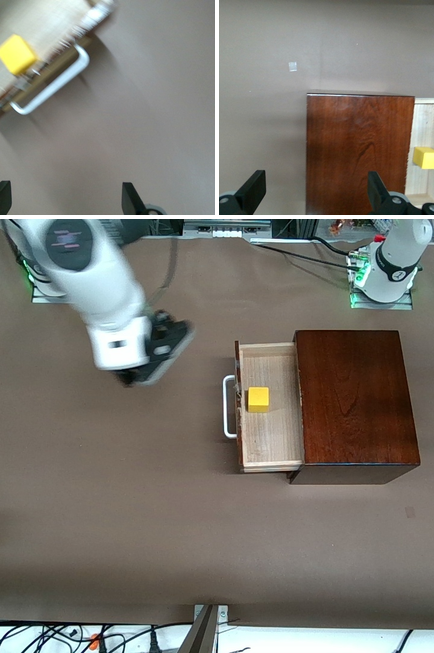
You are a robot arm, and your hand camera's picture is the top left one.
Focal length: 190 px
The block seen at (16,54) is approximately 6 centimeters in width.
In this image, the depth of the handle seen at (52,88) is roughly 34 centimeters.
The camera is separated from the block seen at (16,54) by 32 centimeters.
